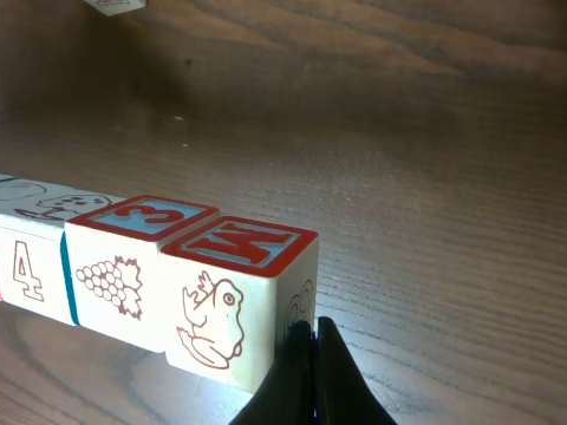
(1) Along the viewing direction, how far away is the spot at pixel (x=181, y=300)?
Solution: Approximately 8.4 centimetres.
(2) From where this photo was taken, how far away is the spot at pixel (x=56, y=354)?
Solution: Approximately 27.0 centimetres.
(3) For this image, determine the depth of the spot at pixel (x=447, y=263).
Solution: Approximately 20.3 centimetres.
